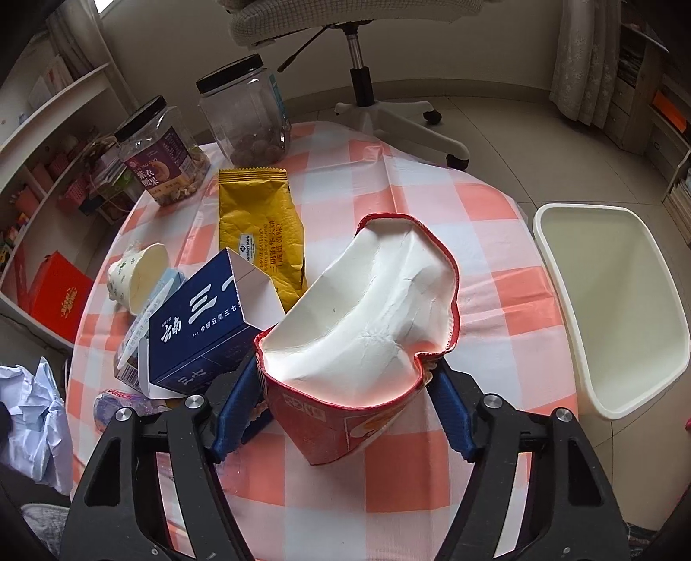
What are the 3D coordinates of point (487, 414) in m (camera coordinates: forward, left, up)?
(0.067, -0.044, -0.041)

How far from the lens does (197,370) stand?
0.462 feet

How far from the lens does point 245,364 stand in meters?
0.095

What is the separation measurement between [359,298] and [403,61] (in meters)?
1.225

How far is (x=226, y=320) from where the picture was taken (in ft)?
0.416

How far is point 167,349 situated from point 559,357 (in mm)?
277

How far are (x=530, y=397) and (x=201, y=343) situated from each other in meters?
0.214

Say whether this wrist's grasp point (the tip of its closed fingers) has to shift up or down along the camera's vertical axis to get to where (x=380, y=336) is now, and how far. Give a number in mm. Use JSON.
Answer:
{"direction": "up", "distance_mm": 18}

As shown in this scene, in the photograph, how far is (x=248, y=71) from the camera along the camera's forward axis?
0.233m

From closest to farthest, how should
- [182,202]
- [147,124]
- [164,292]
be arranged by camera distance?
1. [164,292]
2. [147,124]
3. [182,202]

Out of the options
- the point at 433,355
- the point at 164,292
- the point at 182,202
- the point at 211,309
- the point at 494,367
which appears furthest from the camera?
the point at 182,202

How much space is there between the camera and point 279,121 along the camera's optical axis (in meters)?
0.318

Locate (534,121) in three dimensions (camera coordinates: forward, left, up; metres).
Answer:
(0.759, -0.799, 0.683)

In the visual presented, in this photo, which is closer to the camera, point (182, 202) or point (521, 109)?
point (182, 202)

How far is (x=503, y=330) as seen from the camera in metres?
0.169

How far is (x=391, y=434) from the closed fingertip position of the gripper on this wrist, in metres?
0.072

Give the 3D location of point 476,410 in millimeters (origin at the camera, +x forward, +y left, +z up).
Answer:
(71, -42, -41)

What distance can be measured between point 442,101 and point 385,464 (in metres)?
1.259

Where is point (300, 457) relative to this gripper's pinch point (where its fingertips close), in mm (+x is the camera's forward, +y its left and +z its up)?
(22, 32, -83)

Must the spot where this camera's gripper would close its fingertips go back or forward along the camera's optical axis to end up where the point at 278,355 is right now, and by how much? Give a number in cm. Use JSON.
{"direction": "back", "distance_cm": 3.3}

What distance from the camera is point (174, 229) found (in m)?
0.315

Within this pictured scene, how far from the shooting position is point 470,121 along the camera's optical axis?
31.03 inches

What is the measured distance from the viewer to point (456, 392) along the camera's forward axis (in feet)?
0.265

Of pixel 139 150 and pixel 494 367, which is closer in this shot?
pixel 494 367

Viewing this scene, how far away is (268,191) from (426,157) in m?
0.632

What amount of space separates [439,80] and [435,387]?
4.242 ft
